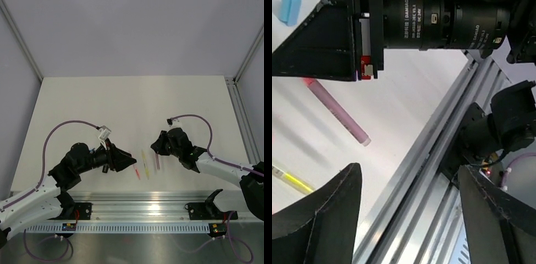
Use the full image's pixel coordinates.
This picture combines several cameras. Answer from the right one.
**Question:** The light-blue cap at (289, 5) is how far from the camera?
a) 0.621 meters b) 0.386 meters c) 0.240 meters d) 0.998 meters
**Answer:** b)

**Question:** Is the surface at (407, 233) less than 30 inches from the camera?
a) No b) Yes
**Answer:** b)

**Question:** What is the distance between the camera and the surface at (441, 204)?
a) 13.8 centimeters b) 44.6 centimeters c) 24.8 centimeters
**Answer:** b)

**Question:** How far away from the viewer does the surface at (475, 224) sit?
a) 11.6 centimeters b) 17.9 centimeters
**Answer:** a)

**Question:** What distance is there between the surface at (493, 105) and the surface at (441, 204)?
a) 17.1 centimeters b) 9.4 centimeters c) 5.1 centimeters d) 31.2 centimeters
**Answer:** a)

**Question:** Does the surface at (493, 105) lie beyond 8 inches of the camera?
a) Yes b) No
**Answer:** a)

